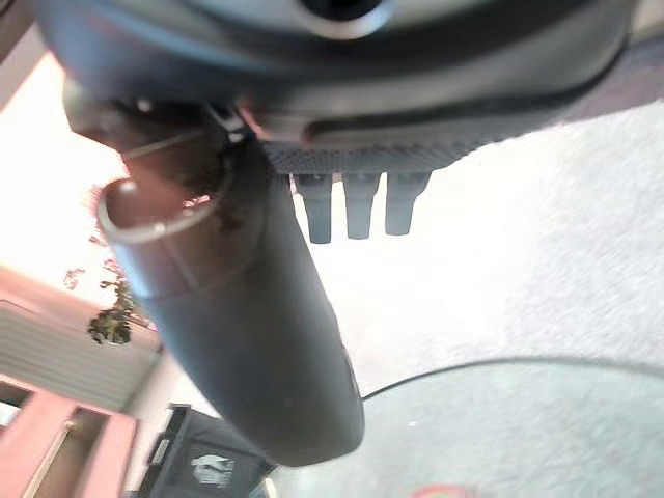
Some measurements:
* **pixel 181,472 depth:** 73.4 cm.
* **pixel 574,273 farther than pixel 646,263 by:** 8.0 cm.
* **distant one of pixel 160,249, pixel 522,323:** Pixel 522,323.
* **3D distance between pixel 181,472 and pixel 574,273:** 92.3 cm.
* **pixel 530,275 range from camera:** 59.4 cm.
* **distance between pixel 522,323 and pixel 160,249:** 63.8 cm.
